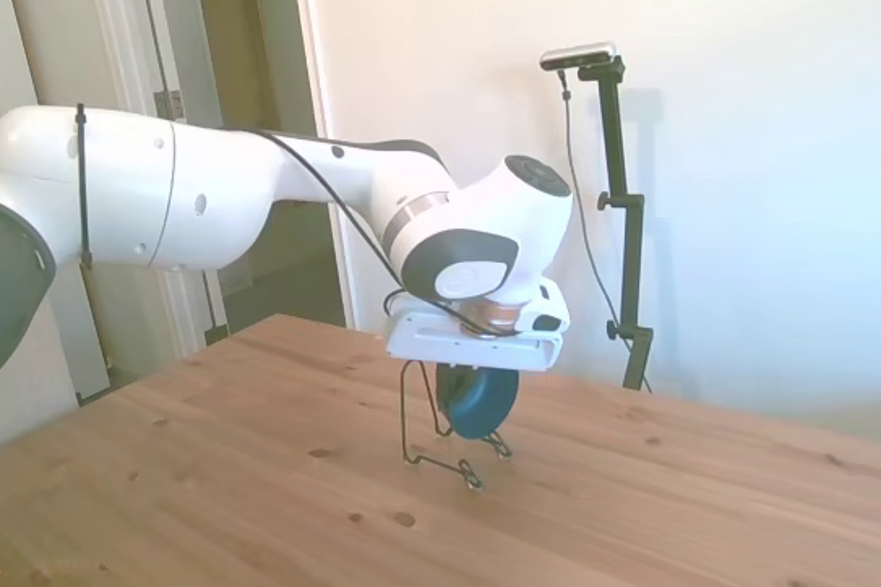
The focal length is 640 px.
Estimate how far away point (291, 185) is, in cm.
57.9
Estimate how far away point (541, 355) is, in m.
0.716
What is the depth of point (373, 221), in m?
0.608
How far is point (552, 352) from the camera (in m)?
0.709
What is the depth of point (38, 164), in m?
0.385
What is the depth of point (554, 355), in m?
0.711
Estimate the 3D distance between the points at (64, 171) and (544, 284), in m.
0.496
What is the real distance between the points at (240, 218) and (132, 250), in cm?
7.5
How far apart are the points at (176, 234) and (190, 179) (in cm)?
3.8
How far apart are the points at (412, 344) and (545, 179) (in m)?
0.238
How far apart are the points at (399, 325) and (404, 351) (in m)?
0.041
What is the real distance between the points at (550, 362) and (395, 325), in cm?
18.8
